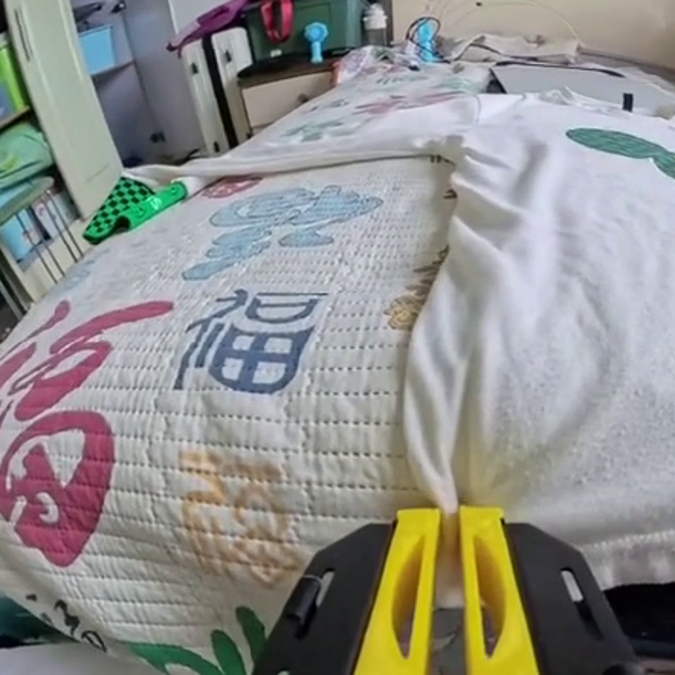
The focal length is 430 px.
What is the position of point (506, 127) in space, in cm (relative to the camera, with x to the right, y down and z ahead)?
(28.1, -41.7, 75.7)

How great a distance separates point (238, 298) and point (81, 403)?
0.582ft

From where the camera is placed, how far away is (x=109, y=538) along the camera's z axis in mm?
327

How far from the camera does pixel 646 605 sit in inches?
6.99

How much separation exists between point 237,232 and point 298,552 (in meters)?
0.45

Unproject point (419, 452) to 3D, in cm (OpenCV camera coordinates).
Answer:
(5.0, 7.0, 25.6)

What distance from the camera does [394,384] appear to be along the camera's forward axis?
0.30m

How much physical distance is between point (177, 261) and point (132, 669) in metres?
0.56

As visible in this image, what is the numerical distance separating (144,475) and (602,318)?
37.8 cm

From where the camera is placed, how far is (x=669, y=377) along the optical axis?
238 mm

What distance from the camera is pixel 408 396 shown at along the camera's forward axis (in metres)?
0.29

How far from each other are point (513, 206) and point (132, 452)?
436mm

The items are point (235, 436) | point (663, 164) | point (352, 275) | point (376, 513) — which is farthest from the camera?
point (663, 164)

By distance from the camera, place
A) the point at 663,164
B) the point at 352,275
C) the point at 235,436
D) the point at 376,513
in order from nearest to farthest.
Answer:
the point at 376,513 < the point at 235,436 < the point at 352,275 < the point at 663,164

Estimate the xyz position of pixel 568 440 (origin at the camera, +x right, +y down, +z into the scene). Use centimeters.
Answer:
(13.9, 5.6, 22.8)

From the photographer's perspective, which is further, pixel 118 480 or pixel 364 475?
pixel 118 480

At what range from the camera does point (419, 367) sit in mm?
298

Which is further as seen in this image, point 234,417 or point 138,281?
point 138,281

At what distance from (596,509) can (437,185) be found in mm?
539

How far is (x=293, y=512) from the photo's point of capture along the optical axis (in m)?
0.29

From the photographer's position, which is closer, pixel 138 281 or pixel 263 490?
pixel 263 490

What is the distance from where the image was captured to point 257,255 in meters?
0.53

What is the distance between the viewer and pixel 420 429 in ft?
0.87
